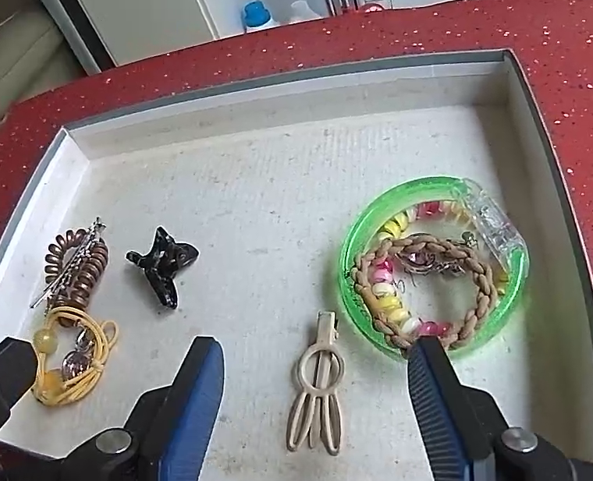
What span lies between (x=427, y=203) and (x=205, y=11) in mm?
844

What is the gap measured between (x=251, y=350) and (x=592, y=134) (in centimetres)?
20.6

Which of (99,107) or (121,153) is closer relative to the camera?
(121,153)

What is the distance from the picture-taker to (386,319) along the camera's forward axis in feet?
0.558

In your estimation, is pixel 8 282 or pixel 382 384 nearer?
pixel 382 384

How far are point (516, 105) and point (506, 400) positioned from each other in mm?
147

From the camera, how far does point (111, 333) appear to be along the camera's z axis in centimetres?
22.7

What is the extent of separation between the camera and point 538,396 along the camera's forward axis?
15.4 centimetres

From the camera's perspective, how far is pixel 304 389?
180 millimetres

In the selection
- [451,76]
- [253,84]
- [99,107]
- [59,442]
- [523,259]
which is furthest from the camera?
[99,107]

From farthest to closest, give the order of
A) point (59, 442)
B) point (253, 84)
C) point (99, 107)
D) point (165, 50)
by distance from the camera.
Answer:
1. point (165, 50)
2. point (99, 107)
3. point (253, 84)
4. point (59, 442)

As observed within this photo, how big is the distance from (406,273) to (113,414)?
0.147 m

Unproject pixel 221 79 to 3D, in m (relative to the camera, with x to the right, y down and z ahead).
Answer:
(-0.057, -0.121, 0.345)

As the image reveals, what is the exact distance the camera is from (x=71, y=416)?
0.206 m

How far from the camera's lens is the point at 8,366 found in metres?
0.129

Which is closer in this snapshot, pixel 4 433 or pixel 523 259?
pixel 523 259

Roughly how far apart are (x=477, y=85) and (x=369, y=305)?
5.68 inches

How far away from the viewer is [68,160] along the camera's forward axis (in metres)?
0.305

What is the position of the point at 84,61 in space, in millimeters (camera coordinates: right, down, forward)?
(-511, -424, 1015)

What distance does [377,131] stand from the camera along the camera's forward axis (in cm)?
25.6

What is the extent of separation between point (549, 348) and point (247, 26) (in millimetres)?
1088

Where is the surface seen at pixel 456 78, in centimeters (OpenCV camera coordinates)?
(8.6, -8.7, 23.9)

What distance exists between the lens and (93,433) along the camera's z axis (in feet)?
0.649
